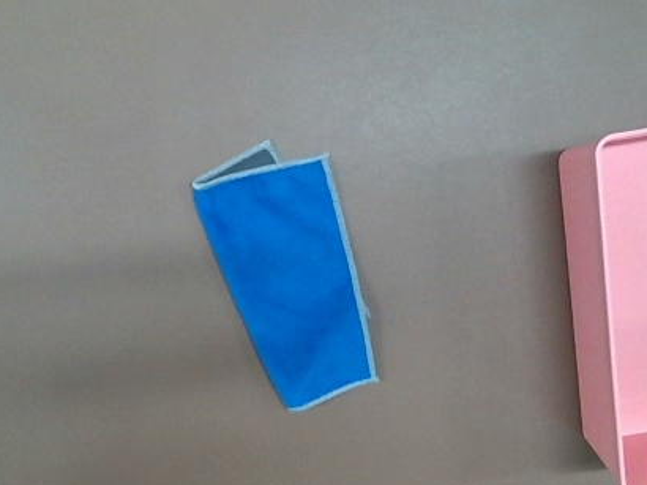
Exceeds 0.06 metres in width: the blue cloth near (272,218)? Yes.
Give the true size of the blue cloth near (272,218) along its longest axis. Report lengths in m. Roughly 0.255 metres.
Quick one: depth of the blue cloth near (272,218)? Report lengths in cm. Roughly 59.4 centimetres from the viewpoint.
